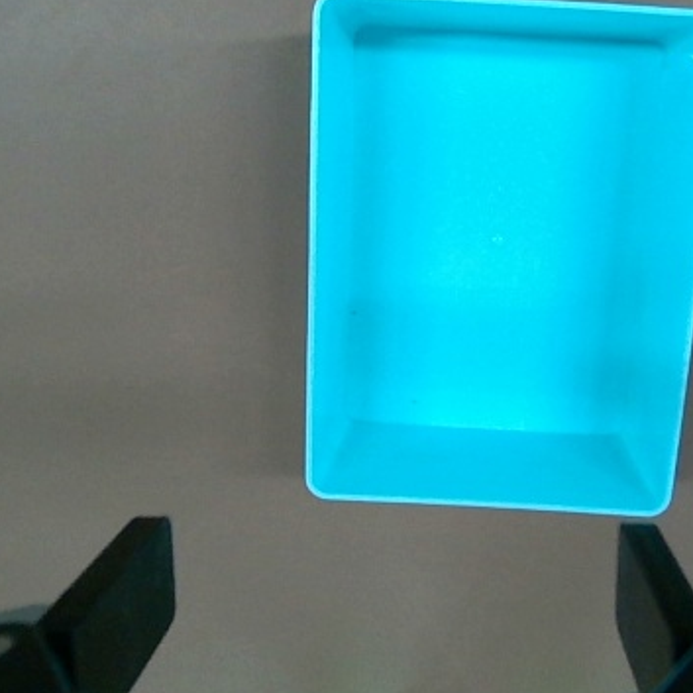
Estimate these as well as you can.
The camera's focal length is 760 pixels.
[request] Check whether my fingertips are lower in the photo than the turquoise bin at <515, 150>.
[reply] yes
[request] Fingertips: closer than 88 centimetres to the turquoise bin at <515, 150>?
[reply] yes
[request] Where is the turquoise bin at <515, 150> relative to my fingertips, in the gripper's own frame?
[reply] right by 5.9 centimetres, up by 9.5 centimetres, forward by 38.5 centimetres
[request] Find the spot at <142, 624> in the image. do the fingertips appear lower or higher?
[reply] higher
